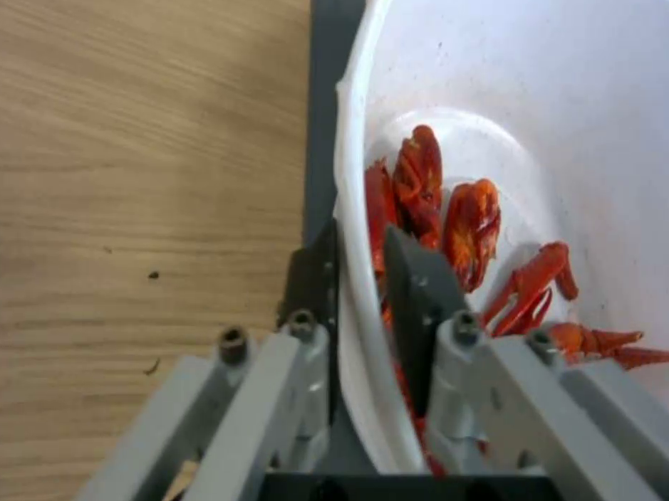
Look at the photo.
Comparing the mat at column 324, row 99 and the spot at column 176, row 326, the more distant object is the mat at column 324, row 99.
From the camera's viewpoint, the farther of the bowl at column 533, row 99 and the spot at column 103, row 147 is the bowl at column 533, row 99.
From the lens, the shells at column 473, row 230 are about 0.17 m away.
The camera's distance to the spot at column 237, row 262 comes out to 0.16 m.
